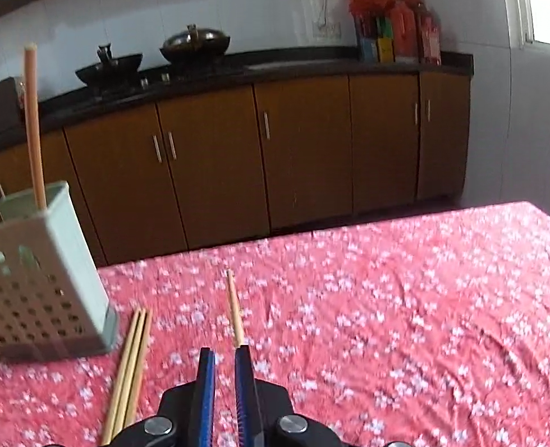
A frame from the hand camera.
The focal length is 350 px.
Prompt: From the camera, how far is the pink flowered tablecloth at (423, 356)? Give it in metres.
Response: That's 0.24m.

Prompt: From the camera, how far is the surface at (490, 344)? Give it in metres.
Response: That's 0.24m.

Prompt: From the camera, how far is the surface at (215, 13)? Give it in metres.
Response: That's 1.58m.

